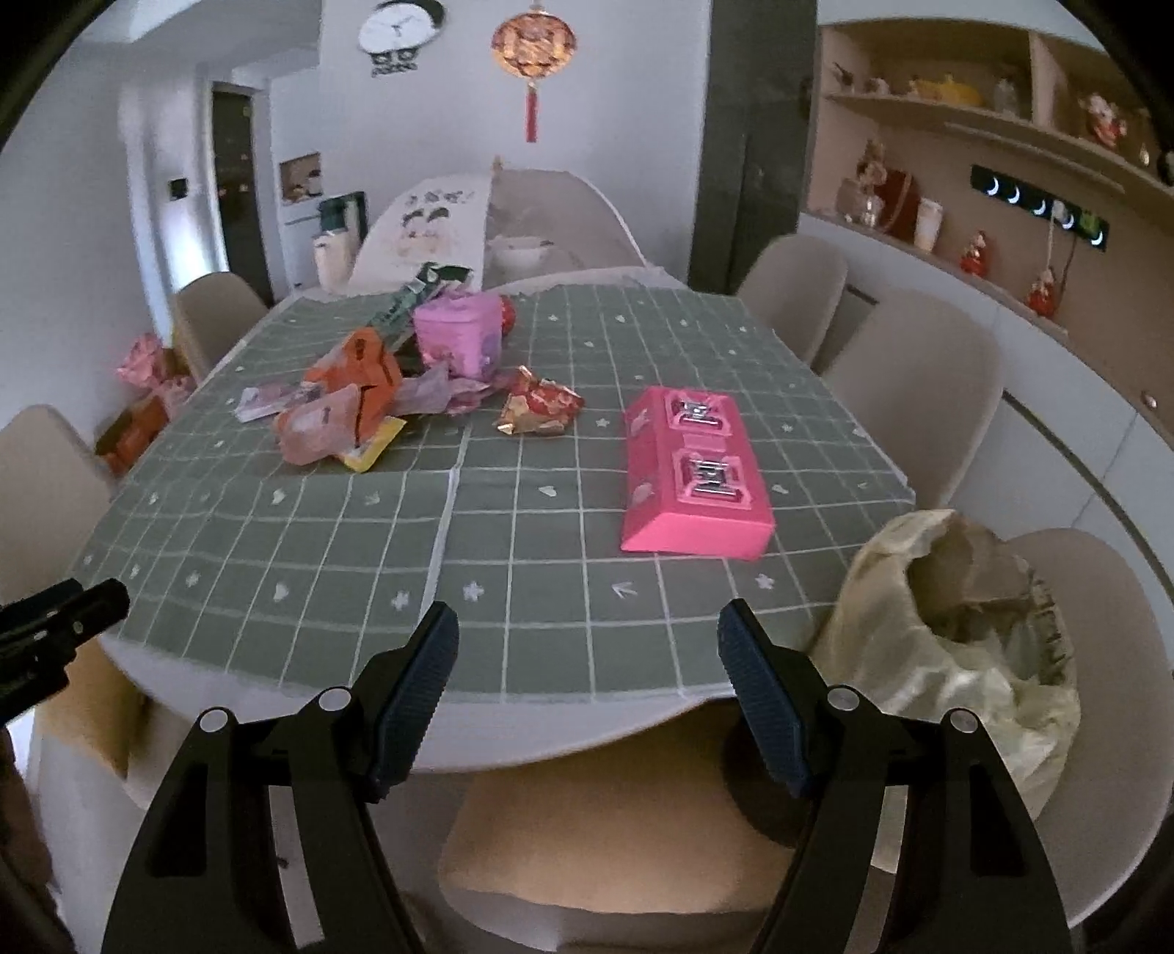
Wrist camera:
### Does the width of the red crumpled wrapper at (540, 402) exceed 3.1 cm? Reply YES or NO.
YES

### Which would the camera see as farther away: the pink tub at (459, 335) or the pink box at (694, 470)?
the pink tub

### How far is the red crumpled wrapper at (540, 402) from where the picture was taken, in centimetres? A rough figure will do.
41 cm

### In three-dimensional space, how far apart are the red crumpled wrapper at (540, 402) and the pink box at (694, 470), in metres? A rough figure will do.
0.17 m

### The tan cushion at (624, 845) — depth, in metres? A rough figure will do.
0.31 m

